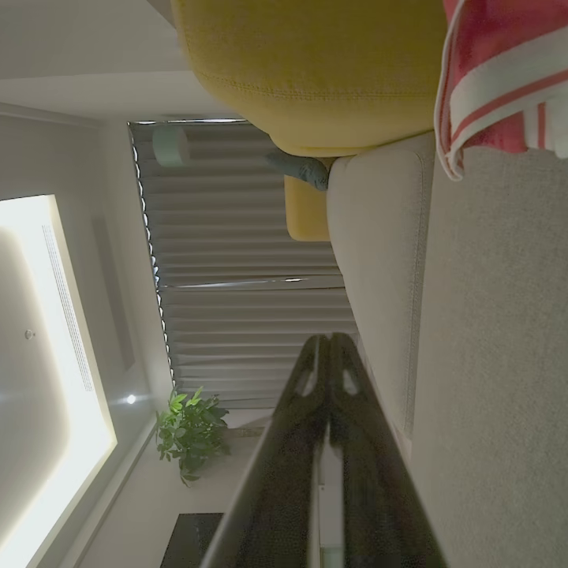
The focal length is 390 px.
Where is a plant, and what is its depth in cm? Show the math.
Location: (193, 427)
Opposite edges: (160, 456), (218, 408)
Size in the image = sqrt((218 - 160)^2 + (456 - 408)^2) = 75 px
Real size ≈ 70.3 cm
Distance = focal length * real size / size in the image = 390 * 70.3 / 75 = 365.6 cm
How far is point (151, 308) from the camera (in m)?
3.99
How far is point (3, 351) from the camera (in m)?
2.53
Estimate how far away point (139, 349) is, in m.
4.13
